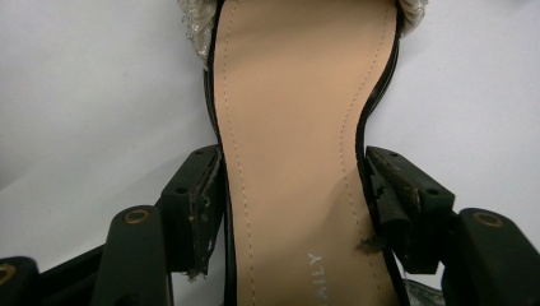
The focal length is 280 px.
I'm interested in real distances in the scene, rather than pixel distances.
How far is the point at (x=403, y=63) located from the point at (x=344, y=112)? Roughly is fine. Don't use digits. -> three inches
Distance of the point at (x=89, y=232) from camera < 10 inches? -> yes
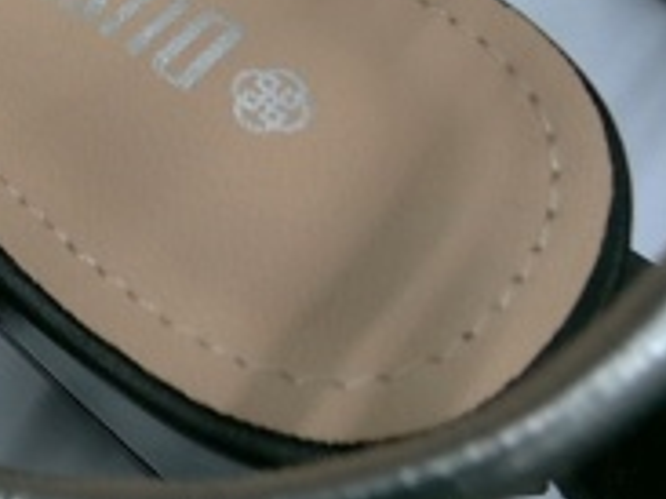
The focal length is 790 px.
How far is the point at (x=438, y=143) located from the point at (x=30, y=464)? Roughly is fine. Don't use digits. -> three inches
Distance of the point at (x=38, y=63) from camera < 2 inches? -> no
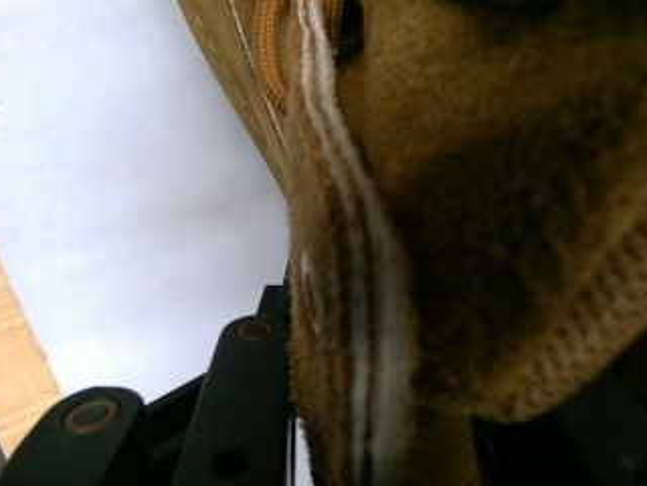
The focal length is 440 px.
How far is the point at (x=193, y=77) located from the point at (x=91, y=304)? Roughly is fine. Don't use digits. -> four inches
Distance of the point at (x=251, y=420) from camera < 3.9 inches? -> yes
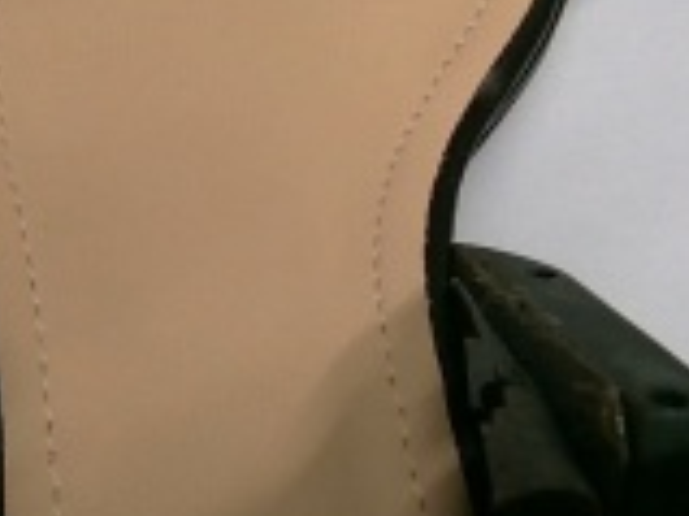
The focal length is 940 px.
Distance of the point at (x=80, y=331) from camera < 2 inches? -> no
